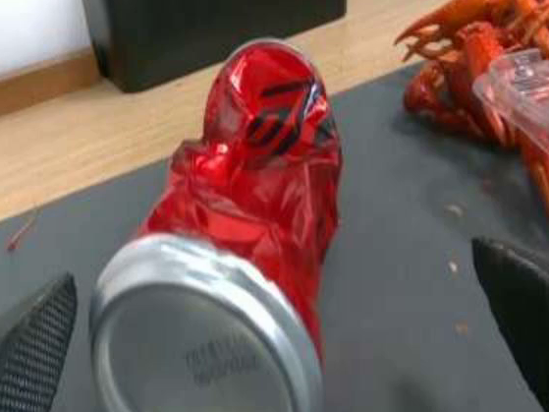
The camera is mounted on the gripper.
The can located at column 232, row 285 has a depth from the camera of 0.104 m.
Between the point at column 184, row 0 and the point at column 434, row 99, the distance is 0.212 m.
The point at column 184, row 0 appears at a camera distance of 0.385 m.
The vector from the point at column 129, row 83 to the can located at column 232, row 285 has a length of 0.317 m.
